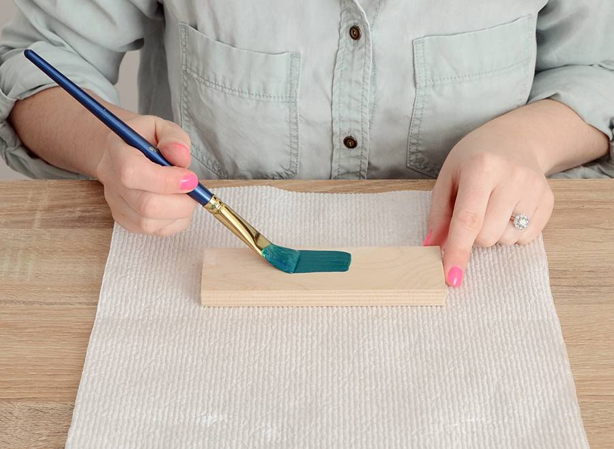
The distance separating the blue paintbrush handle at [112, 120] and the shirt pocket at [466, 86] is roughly 32.9 cm.
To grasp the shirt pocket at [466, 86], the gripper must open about 11.4 cm.
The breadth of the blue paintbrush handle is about 0.9 cm.
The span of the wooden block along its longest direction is 17.1 cm.
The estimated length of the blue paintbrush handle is 16.4 cm.
